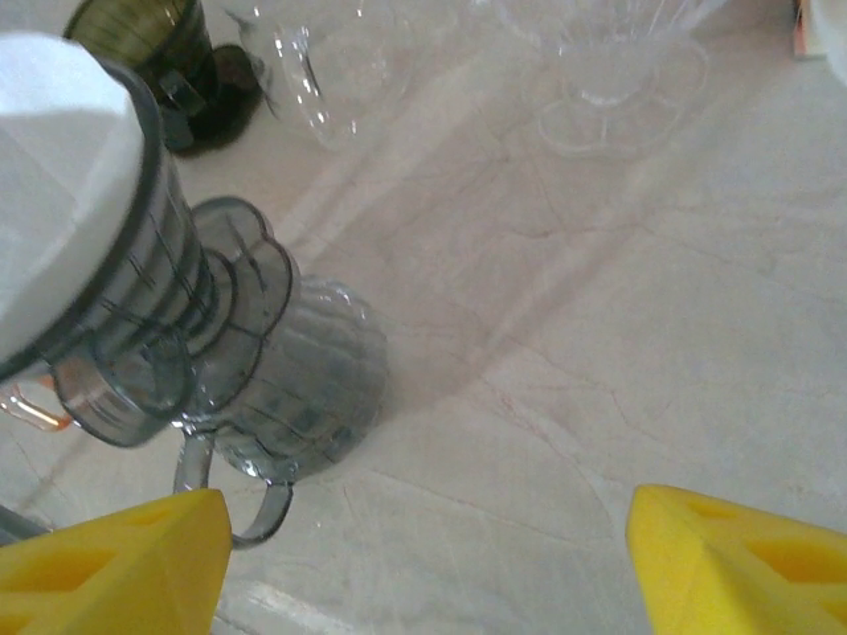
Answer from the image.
The gap between the jaw tips and the coffee filter @ [54, 173] is about 109mm.
